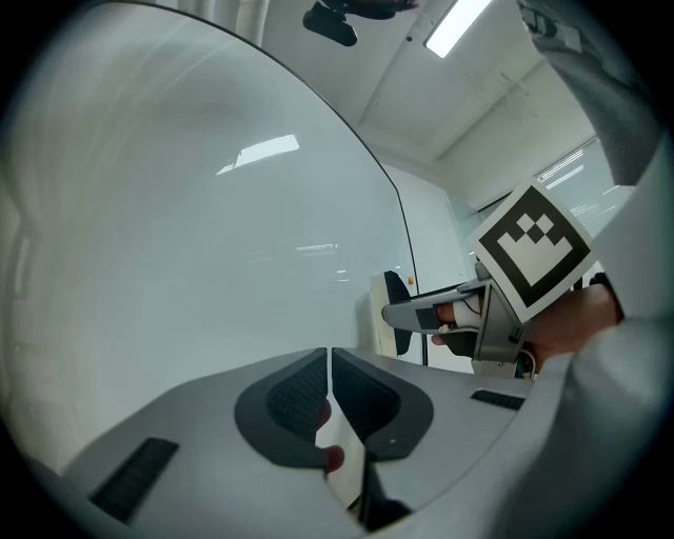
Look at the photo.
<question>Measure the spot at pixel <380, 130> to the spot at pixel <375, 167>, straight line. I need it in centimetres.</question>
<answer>218.1 cm</answer>
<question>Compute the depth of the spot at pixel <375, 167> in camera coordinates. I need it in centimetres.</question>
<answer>50.0 cm</answer>
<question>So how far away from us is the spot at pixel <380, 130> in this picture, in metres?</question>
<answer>1.817 m</answer>
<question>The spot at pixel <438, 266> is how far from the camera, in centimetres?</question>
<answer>125.8 cm</answer>
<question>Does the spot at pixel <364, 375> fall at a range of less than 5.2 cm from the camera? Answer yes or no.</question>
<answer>No</answer>
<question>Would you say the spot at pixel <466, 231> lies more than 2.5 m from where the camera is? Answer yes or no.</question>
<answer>No</answer>
